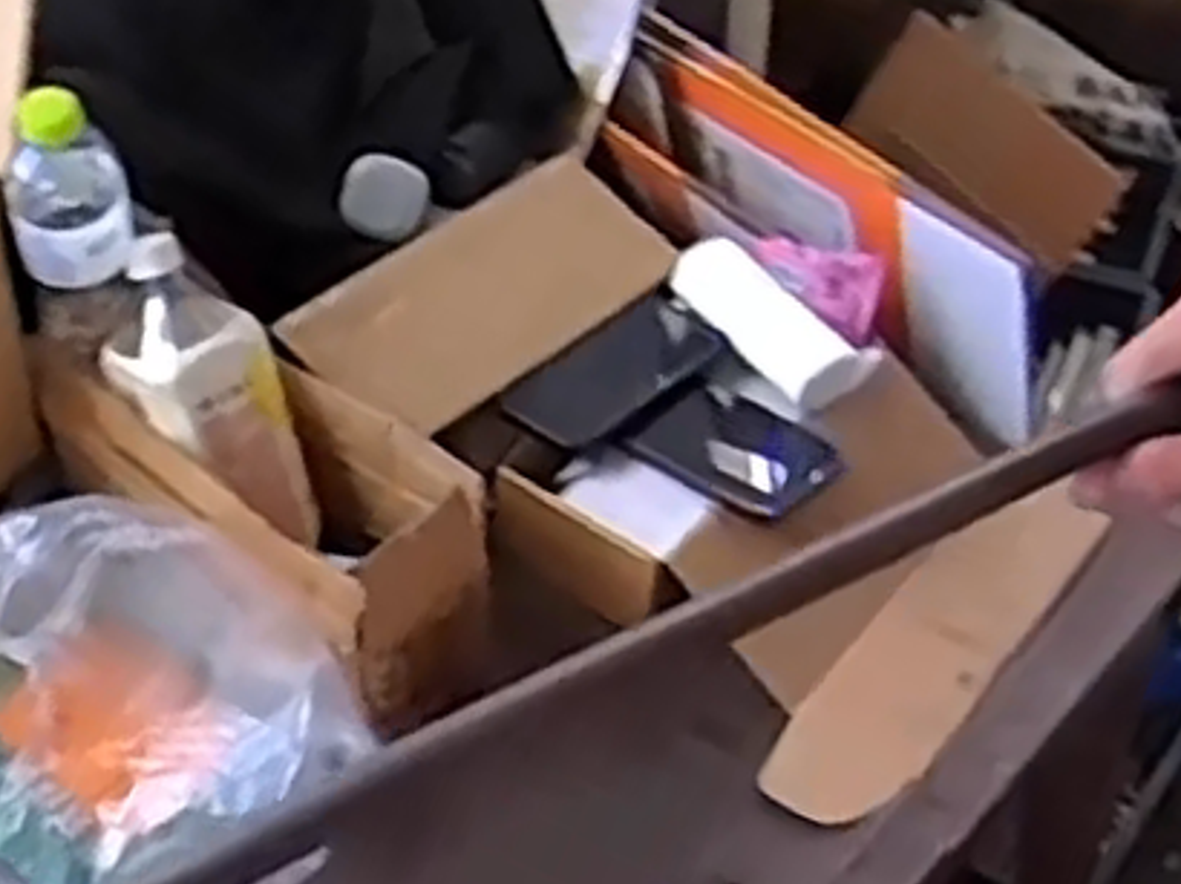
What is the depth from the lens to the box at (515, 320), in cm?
111.7
